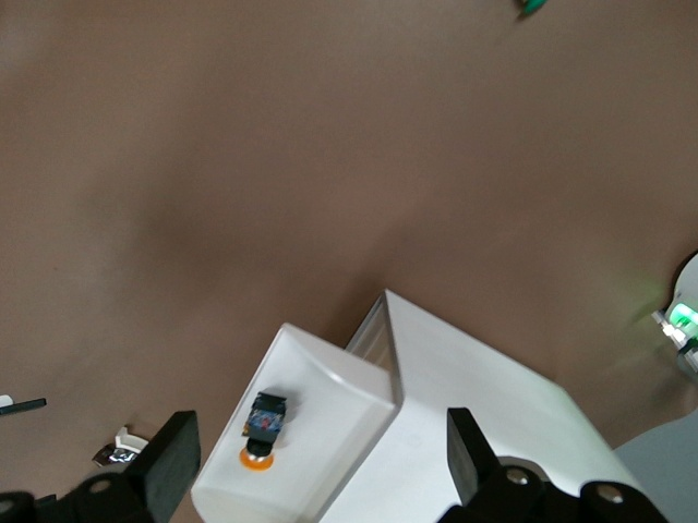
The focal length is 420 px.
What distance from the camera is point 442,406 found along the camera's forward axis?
410mm

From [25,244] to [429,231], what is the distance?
0.608 meters

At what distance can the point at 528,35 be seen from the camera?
53.2 centimetres

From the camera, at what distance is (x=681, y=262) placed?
63.5 centimetres

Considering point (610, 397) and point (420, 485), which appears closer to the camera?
point (420, 485)

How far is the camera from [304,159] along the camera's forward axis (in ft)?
1.925

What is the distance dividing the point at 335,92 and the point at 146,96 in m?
0.253

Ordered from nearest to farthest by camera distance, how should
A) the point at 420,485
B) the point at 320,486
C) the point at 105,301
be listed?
1. the point at 420,485
2. the point at 320,486
3. the point at 105,301

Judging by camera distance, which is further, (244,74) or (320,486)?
(244,74)

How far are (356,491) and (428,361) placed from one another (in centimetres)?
15.9

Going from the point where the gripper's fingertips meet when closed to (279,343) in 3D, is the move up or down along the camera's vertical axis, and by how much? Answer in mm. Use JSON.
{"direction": "down", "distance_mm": 25}

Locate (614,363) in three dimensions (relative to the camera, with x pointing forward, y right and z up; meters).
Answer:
(0.696, 0.438, -0.167)

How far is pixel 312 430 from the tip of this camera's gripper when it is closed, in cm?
35.1

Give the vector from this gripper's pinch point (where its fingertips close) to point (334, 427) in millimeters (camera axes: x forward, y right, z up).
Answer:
(319, -9, -129)

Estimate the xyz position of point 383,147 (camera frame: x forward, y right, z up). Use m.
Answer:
(0.580, 0.044, 0.159)

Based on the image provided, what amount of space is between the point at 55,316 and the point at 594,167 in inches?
33.57

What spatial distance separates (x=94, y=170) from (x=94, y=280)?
17.2cm

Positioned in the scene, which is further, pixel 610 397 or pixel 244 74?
pixel 610 397

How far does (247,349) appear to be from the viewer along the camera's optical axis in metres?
0.690

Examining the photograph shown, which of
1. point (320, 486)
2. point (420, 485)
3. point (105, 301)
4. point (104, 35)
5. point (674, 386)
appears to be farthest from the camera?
point (674, 386)

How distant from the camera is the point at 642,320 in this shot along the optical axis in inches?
26.36

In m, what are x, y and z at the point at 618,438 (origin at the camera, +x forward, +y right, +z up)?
(0.752, 0.481, -0.316)

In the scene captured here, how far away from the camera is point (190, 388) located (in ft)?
2.352

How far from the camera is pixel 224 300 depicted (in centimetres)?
66.0

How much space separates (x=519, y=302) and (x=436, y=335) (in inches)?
6.51

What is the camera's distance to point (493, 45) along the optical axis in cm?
53.6

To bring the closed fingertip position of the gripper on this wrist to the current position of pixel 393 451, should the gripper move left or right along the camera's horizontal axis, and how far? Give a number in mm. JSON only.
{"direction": "right", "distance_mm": 50}
